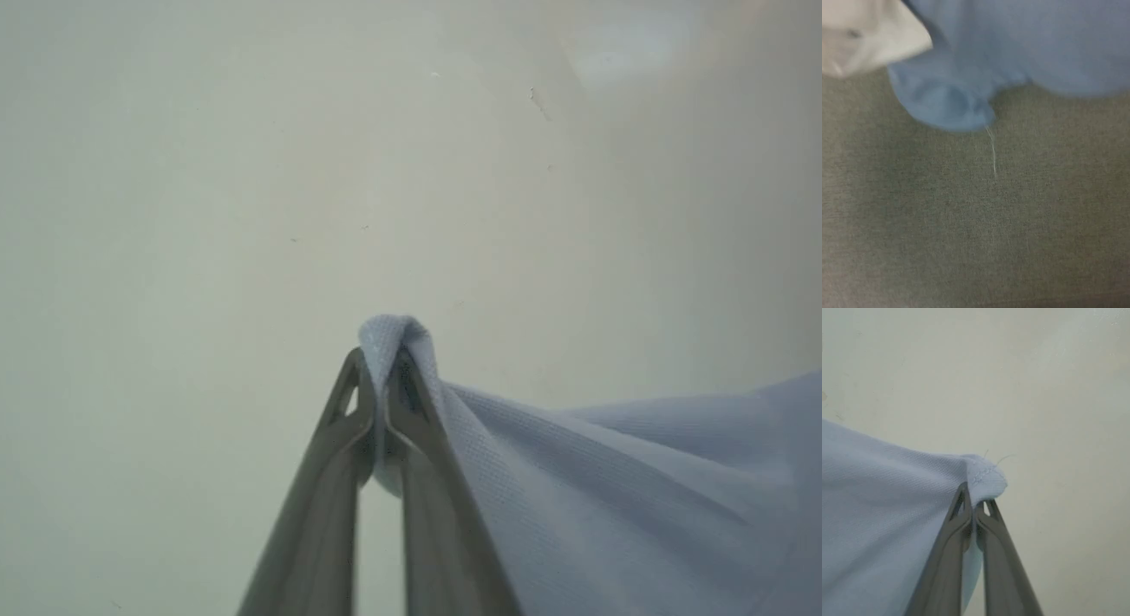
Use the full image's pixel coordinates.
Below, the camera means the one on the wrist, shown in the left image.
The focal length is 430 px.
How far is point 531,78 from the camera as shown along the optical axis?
57.7 cm

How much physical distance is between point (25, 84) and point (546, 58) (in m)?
0.61

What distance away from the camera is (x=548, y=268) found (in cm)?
56.3

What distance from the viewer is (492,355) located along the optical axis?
51.3cm

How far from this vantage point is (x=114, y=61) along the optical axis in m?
0.41

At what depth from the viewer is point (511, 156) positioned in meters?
0.55

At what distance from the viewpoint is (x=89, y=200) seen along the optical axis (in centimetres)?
37.9

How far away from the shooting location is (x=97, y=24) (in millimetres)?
405

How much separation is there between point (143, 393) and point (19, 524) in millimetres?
142

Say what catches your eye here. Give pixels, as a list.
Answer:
- garment (620, 481)

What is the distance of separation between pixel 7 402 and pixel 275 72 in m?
0.41

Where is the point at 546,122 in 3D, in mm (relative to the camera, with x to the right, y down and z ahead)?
(182, -252, 577)

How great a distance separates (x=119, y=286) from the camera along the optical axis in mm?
375

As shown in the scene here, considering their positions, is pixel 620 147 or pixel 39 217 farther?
pixel 620 147

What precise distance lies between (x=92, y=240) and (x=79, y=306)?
0.06 m

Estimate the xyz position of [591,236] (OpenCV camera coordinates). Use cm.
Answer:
(24.6, -9.8, 59.1)

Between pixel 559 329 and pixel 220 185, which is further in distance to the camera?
pixel 559 329
